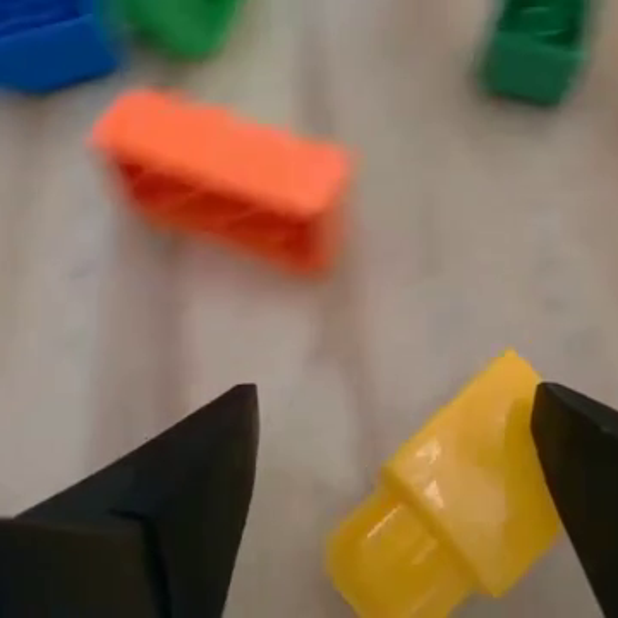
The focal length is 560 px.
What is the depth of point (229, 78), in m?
0.17
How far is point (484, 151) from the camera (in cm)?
16.3
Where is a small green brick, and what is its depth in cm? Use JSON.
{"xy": [536, 52], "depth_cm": 15.7}
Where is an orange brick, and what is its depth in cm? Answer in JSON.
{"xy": [227, 179], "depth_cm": 12.4}
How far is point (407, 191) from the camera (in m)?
0.16
